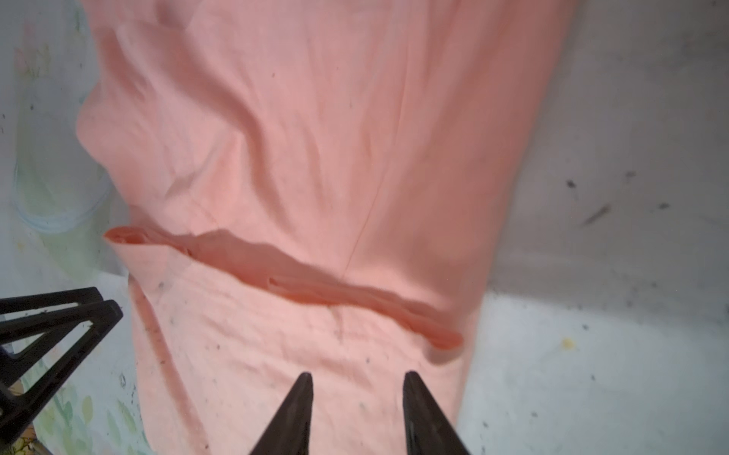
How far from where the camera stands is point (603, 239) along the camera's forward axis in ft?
0.317

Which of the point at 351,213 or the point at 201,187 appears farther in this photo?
the point at 201,187

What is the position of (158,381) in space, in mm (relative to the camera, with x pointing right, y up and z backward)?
(-188, -125, -240)

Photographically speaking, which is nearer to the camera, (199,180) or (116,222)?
(199,180)

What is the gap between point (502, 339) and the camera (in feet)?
0.385

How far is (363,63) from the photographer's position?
0.116 metres

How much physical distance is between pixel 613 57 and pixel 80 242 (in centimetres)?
42.8

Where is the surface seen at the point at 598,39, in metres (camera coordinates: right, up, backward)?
(0.083, 0.064, -0.088)

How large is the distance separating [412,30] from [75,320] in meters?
0.246

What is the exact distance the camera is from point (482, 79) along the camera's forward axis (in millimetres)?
102

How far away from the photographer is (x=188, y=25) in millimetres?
146

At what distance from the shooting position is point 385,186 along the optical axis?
0.119 metres

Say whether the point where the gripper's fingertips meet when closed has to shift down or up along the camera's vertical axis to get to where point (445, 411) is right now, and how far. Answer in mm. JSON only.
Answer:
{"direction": "down", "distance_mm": 32}

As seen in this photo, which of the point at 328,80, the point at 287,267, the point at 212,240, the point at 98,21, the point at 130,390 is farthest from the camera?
the point at 130,390

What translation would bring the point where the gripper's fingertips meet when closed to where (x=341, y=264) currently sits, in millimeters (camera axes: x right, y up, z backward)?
(-8, 38, -40)

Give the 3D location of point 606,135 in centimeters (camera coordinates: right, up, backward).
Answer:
(8.9, 3.5, -9.1)

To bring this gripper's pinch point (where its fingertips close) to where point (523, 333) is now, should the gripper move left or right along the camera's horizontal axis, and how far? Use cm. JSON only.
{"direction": "right", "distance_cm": 7.4}

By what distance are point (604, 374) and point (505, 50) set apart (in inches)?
5.00

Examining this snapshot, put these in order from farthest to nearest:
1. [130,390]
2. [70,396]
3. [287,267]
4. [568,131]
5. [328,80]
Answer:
[70,396] → [130,390] → [287,267] → [328,80] → [568,131]

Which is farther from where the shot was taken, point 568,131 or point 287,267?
point 287,267

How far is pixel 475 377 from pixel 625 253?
0.258 feet

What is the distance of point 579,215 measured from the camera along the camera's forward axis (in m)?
0.098

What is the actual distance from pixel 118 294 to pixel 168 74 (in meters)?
0.218

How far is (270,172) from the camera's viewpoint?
0.139 m

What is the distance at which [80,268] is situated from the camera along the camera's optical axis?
28.2 centimetres

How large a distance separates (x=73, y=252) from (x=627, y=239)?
1.484ft

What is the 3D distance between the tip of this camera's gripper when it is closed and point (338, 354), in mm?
50
